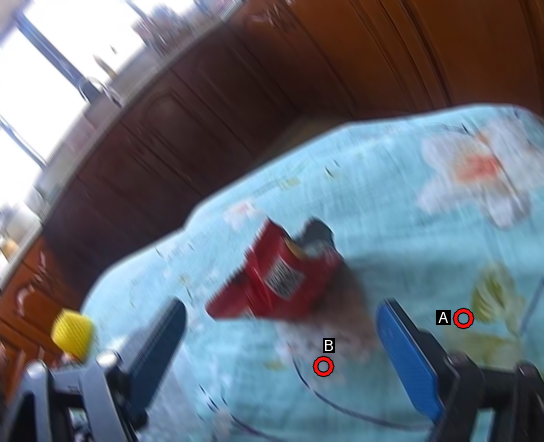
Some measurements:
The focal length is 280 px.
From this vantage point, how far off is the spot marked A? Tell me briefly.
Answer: Estimated at 0.104 metres.
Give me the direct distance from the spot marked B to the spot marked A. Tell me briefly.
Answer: I'd say 0.081 metres.
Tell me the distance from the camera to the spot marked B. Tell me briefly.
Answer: 0.141 metres or so.
